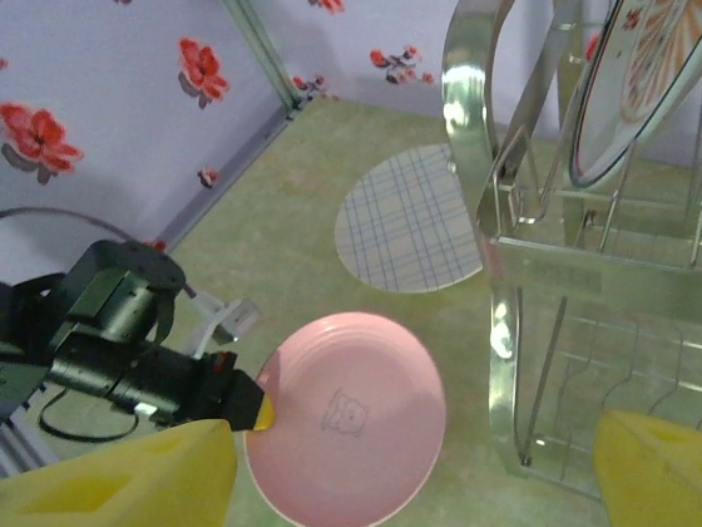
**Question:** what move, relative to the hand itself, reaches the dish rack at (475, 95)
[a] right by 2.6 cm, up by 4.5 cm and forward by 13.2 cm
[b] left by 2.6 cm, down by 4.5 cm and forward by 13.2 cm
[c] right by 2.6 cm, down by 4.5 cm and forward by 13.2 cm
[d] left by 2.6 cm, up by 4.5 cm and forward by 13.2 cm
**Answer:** [a] right by 2.6 cm, up by 4.5 cm and forward by 13.2 cm

